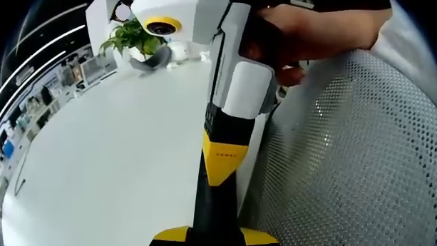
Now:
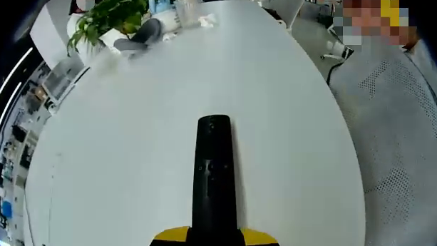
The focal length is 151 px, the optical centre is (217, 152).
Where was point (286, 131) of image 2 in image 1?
[176, 150]
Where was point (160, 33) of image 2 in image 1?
[168, 61]
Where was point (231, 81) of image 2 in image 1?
[172, 108]
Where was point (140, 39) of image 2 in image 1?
[151, 63]
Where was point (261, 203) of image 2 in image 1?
[123, 191]
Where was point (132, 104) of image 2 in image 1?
[114, 111]
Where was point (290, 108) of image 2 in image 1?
[197, 134]
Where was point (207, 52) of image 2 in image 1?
[181, 84]
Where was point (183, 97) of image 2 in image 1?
[138, 114]
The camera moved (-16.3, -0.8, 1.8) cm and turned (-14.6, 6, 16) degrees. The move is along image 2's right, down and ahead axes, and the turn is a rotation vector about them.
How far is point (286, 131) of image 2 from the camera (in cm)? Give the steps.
In image 1: (176, 150)
Lens distortion: too large to triangulate
Depth by eye ~ 16.6 cm
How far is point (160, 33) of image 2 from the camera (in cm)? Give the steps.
In image 1: (168, 61)
Lens distortion: too large to triangulate
Depth by eye ~ 37.1 cm
